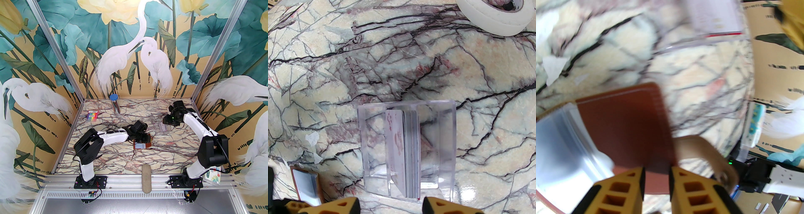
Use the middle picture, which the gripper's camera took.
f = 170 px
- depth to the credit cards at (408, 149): 0.139 meters
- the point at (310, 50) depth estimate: 0.246 meters
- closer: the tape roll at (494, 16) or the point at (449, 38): the tape roll at (494, 16)
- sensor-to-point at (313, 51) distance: 0.244 meters
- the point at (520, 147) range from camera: 0.169 meters
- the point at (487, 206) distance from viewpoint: 0.179 meters
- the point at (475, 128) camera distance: 0.186 meters
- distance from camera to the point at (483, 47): 0.181 meters
